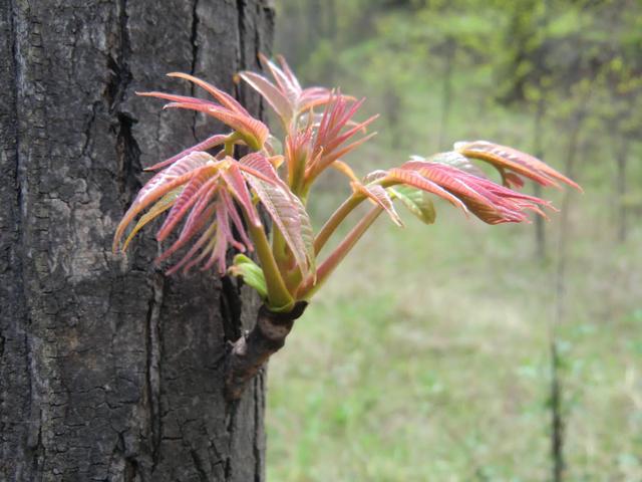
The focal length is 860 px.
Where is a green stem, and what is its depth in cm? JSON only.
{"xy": [337, 255], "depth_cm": 30.3}
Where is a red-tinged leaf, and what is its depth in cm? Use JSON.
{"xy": [479, 193], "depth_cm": 27.0}
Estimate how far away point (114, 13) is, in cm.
31.2
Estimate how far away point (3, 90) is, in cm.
30.6
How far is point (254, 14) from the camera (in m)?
0.355
